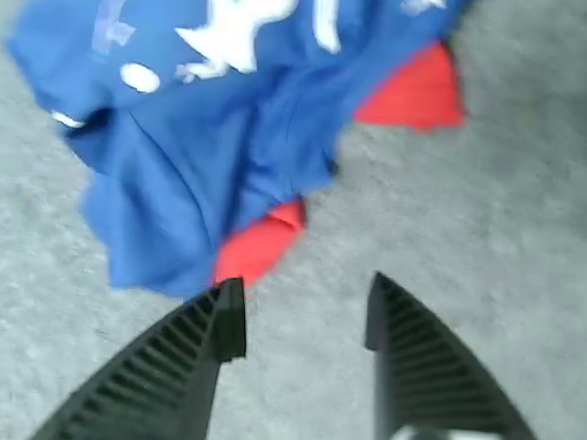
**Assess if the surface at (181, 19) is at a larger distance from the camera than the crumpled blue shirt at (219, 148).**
Nope

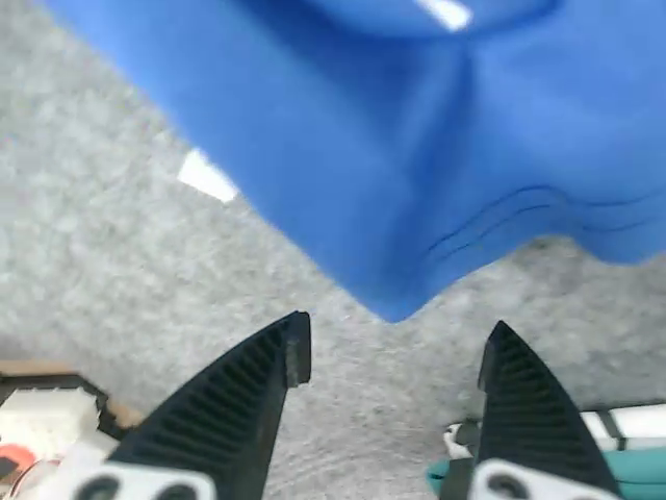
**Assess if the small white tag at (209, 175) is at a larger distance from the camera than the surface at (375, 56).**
Yep

